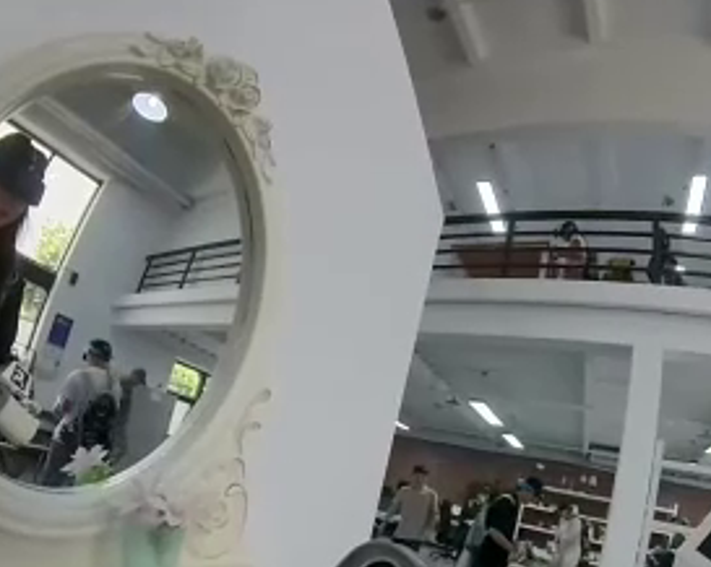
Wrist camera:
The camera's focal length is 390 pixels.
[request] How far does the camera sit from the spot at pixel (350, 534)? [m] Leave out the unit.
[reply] 0.9
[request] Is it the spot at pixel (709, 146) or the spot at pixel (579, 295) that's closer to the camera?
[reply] spot at pixel (579, 295)
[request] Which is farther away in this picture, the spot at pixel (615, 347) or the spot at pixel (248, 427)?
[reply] spot at pixel (615, 347)
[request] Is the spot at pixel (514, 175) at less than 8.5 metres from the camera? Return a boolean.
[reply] true
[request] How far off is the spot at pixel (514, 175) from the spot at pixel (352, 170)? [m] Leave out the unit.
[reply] 4.9
